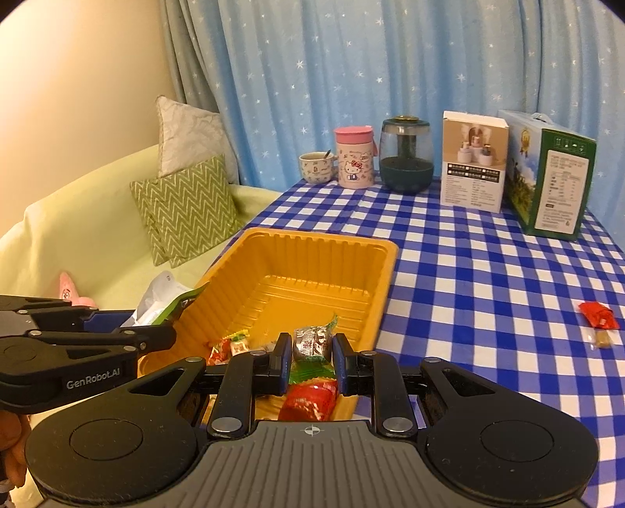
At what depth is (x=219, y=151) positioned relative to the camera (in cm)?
120.1

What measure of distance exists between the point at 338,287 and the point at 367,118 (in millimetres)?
692

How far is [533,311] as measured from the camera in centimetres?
29.8

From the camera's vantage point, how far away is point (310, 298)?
1.244ft

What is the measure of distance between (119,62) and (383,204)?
1.44 meters

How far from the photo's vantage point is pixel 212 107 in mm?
1282

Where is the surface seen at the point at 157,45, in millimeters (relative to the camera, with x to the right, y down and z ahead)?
(-811, -1188, 1033)

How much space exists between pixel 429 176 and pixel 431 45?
422 mm

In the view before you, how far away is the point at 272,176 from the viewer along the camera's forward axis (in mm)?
1278

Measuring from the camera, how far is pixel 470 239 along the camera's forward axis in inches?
17.10

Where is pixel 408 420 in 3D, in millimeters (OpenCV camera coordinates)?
(22, 34, 58)

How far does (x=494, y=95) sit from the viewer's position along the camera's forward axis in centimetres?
50.4

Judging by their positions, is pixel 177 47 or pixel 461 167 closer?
pixel 461 167

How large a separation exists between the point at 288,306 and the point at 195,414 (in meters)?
0.30

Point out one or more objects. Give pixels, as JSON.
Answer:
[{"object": "red wrapped candy", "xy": [598, 315]}]

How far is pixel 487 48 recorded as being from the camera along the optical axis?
44.2 centimetres

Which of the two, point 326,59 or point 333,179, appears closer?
point 333,179

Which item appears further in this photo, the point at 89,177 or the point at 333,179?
the point at 89,177
